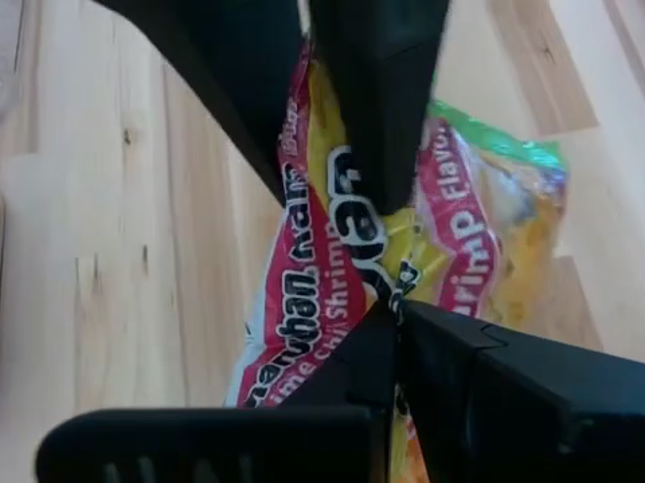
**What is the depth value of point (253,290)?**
236 millimeters.

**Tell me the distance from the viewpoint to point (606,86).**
258 millimeters.

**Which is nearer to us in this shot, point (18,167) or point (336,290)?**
Point (336,290).

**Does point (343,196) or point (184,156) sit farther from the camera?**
Point (184,156).

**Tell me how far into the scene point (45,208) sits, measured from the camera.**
263 millimeters.

